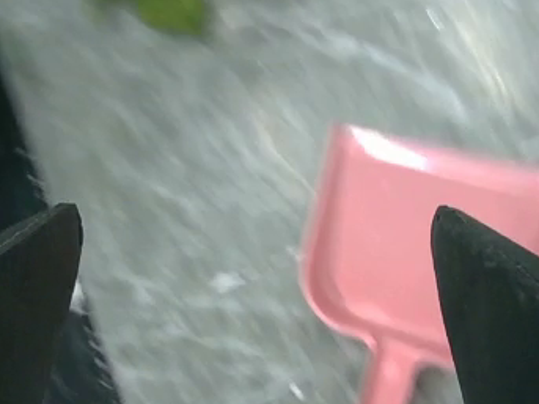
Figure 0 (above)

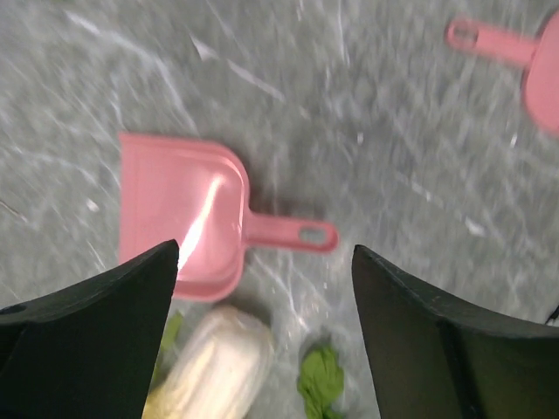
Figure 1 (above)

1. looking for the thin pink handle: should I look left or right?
Right
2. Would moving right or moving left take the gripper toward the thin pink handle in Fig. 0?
Right
